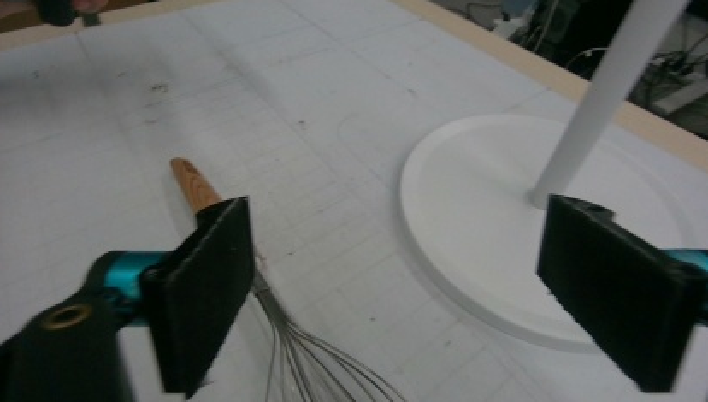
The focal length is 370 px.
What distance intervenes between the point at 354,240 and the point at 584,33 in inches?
62.64

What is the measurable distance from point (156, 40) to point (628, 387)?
53.5 centimetres

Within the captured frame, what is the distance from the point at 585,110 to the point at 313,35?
0.343 meters

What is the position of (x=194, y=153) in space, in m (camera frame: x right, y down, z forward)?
(-0.133, -0.040, 0.311)

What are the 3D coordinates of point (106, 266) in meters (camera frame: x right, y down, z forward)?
(-0.049, 0.013, 0.073)

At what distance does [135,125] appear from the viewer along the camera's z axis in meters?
0.333

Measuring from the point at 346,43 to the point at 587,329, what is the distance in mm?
424

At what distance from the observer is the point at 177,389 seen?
0.067m

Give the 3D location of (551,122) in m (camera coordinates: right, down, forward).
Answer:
(0.176, -0.070, 0.329)

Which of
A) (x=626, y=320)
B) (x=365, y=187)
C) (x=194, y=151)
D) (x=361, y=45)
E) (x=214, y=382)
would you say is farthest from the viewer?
(x=361, y=45)

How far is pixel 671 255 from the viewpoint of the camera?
2.73 inches

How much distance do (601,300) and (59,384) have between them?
0.095m

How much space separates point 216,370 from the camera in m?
0.198

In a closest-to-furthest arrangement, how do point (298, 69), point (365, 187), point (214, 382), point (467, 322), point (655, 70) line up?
point (214, 382), point (467, 322), point (365, 187), point (298, 69), point (655, 70)

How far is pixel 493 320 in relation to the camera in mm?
212

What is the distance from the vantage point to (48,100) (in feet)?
1.168

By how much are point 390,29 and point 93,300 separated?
477mm

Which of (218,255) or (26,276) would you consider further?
(26,276)

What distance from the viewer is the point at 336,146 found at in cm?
31.9

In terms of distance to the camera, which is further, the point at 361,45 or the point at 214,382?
the point at 361,45

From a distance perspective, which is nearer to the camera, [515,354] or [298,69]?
[515,354]

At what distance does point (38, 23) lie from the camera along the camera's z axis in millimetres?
463

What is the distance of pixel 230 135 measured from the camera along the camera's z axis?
12.84 inches
